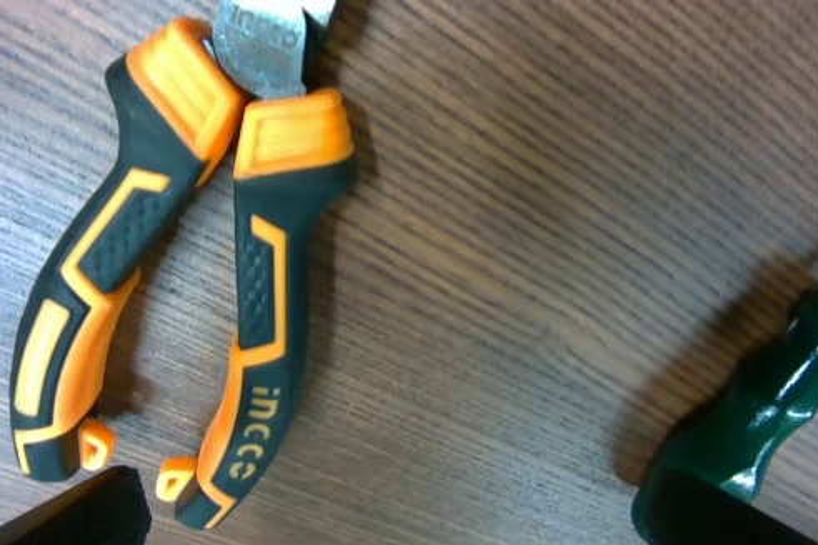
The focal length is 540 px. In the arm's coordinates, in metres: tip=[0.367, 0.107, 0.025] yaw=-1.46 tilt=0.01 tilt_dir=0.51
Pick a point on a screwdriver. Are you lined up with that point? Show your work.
Screwdriver: pixel (723, 440)
Going straight down, the gripper lands at: (399, 373)
Error right in the picture: about 0.074 m
Error up in the picture: about -0.009 m
Picture right, in the arm's axes = (cos(yaw), sin(yaw)) = (cos(-1.46), sin(-1.46)) = (0.111, -0.994)
Picture up, in the arm's axes = (-sin(yaw), cos(yaw)) = (0.994, 0.111)
Move = error right * picture right + error up * picture up = 0.074 * (0.111, -0.994) + (-0.009) * (0.994, 0.111) = (-0.001, -0.075) m
Target = tip + move = (0.367, 0.107) + (-0.001, -0.075) = (0.366, 0.032) m
Length of the move = sqrt((-0.001)^2 + (-0.075)^2) = 0.075 m
Lined up (within 0.02 m)? 0.075 >= 0.02, so no
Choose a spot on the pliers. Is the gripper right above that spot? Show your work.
Pliers: pixel (184, 102)
Going straight down, the gripper lands at: (399, 373)
Error right in the picture: about -0.035 m
Error up in the picture: about 0.062 m
Picture right, in the arm's axes = (cos(yaw), sin(yaw)) = (cos(-1.46), sin(-1.46)) = (0.111, -0.994)
Picture up, in the arm's axes = (-sin(yaw), cos(yaw)) = (0.994, 0.111)
Move = error right * picture right + error up * picture up = -0.035 * (0.111, -0.994) + 0.062 * (0.994, 0.111) = (0.058, 0.042) m
Target = tip + move = (0.367, 0.107) + (0.058, 0.042) = (0.425, 0.149) m
Length of the move = sqrt(0.058^2 + 0.042^2) = 0.072 m
Lined up (within 0.02 m)? 0.072 >= 0.02, so no
